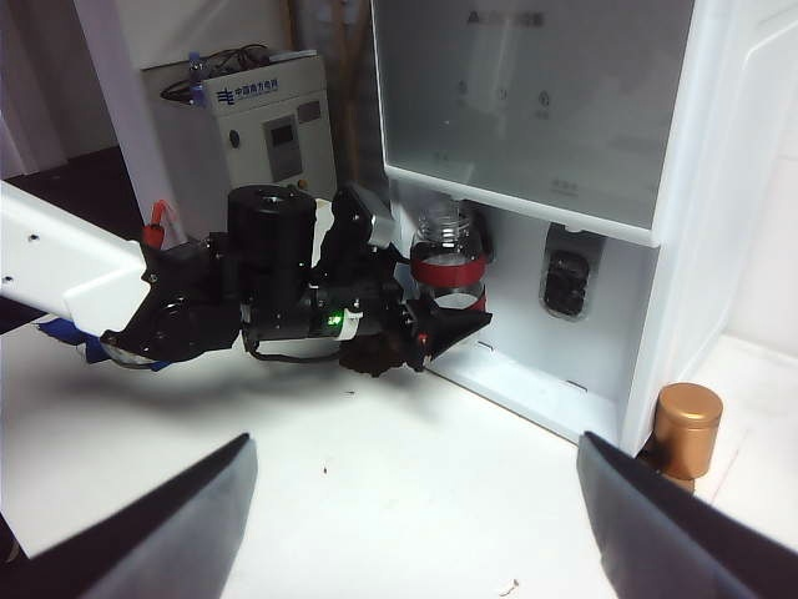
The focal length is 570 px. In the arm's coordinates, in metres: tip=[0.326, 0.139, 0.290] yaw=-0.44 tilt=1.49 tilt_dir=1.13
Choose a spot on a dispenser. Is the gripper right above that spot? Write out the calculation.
Dispenser: pixel (648, 139)
Going straight down, the gripper lands: below the picture
Gap right in the picture ≈ 0.145 m
Gap up in the picture ≈ 0.268 m
Picture right, in the arm's axes = (cos(yaw), sin(yaw)) = (cos(-0.44), sin(-0.44)) = (0.905, -0.426)
Picture up, in the arm's axes = (-sin(yaw), cos(yaw)) = (0.426, 0.905)
Move = gap right × picture right + gap up × picture up = 0.145 × (0.905, -0.426) + 0.268 × (0.426, 0.905) = (0.245, 0.181) m
New position = tip + move = (0.326, 0.139) + (0.245, 0.181) = (0.571, 0.320) m
Length of the move = √(0.245² + 0.181²) = 0.305 m
Lined up (within 0.02 m)? 0.305 ≥ 0.02, so no
